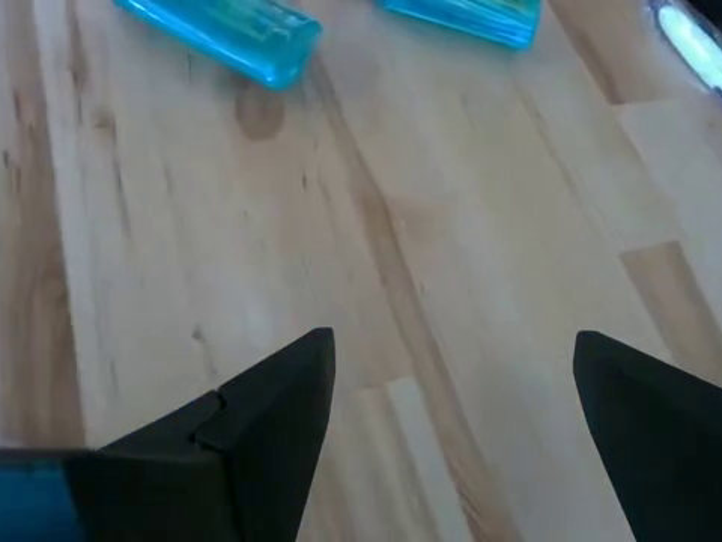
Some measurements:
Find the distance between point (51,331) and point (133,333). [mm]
About 20 mm.
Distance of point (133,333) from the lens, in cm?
It's 14.1 cm away.
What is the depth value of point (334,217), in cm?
Looks like 16.7 cm.
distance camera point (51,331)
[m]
Close to 0.137 m.
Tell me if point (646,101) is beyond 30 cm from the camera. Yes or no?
No
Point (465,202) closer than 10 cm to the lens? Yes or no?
No
